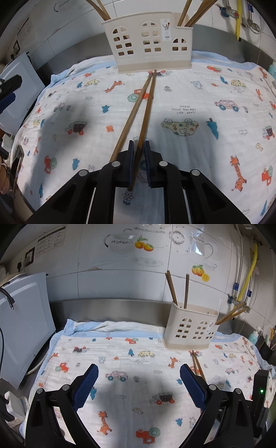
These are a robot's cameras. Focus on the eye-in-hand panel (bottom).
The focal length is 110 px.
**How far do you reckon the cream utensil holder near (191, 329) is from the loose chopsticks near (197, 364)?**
11.0 centimetres

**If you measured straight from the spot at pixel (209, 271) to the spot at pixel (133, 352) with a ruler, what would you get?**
44.8 centimetres

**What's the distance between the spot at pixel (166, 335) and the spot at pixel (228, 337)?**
44.3 centimetres

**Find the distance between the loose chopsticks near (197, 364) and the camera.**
28.3 centimetres

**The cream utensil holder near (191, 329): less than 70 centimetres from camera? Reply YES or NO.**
YES

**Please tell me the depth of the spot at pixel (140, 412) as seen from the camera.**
16.7 centimetres

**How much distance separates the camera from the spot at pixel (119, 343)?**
33.0 centimetres

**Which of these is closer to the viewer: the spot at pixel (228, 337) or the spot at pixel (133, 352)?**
the spot at pixel (133, 352)

